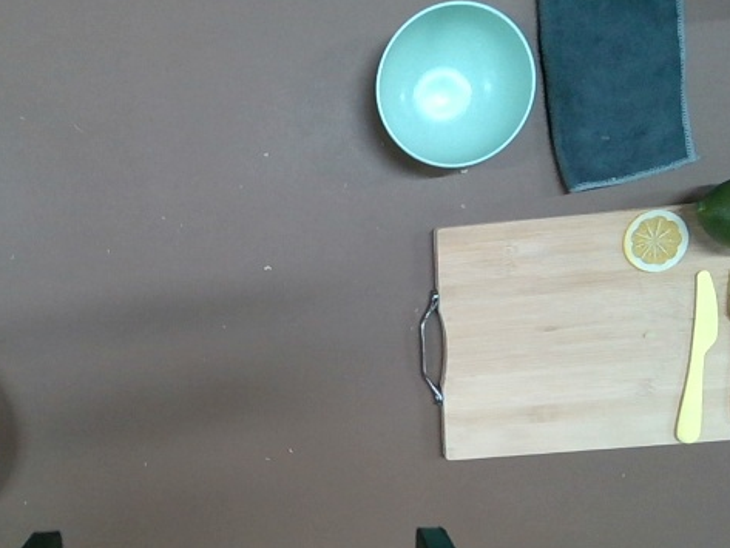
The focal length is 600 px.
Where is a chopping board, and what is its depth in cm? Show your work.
Pixel: (587, 335)
Endpoints: (598, 214), (613, 448)
Size in pixels = √((613 - 598)² + (448 - 214)²) = 234 px
Physical size ≈ 23.7 cm
Depth = focal length · physical size / size in pixels = 600 · 23.7 / 234 = 60.8 cm
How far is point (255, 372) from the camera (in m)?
0.610
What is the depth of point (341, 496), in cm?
63.4
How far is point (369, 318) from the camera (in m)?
0.595
